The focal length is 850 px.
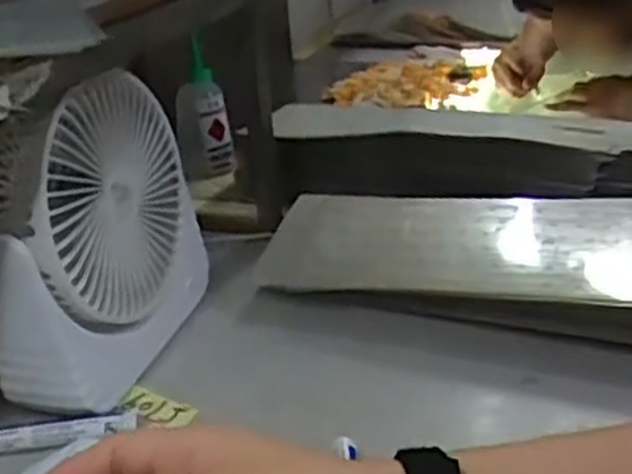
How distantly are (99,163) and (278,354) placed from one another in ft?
0.63

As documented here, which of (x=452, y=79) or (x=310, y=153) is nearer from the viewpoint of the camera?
(x=310, y=153)

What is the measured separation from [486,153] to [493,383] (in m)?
0.28

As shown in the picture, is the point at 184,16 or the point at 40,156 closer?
the point at 40,156

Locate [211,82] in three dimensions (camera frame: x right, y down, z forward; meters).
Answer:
(-0.115, -0.171, 0.943)

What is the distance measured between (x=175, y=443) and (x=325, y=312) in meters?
0.27

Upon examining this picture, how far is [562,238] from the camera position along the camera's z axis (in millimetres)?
616

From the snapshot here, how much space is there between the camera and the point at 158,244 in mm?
614

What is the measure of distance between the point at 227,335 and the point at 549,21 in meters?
0.85

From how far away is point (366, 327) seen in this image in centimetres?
63.3

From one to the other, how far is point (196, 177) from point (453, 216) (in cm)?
38.6

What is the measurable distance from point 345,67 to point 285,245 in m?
0.93

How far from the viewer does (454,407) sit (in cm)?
56.9

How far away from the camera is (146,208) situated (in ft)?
1.95

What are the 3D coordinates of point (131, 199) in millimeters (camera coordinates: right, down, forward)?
(-124, -25, 577)

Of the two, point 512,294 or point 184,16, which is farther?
point 184,16

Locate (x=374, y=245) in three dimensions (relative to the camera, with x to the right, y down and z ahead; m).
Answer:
(0.046, 0.007, 0.659)

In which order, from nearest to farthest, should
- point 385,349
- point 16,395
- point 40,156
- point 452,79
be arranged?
point 40,156 < point 16,395 < point 385,349 < point 452,79

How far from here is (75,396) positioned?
537 mm

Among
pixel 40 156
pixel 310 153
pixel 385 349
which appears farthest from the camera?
pixel 310 153

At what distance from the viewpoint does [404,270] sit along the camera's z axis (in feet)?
2.00

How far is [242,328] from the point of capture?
0.66 metres

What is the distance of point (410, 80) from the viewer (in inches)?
53.14
